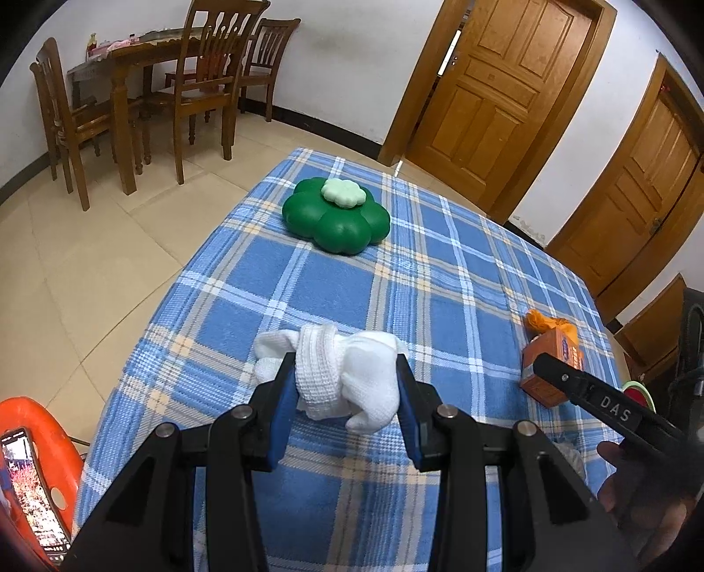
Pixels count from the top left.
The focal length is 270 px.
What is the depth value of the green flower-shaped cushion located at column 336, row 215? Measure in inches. 8 in
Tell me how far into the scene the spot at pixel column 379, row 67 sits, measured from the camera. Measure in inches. 51 in
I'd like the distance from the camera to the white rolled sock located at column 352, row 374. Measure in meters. 0.10 m
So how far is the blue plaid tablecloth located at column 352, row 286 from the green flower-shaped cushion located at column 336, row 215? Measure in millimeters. 58 mm
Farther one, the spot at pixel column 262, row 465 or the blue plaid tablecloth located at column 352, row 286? the blue plaid tablecloth located at column 352, row 286
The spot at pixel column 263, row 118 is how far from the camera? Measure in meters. 1.85 m
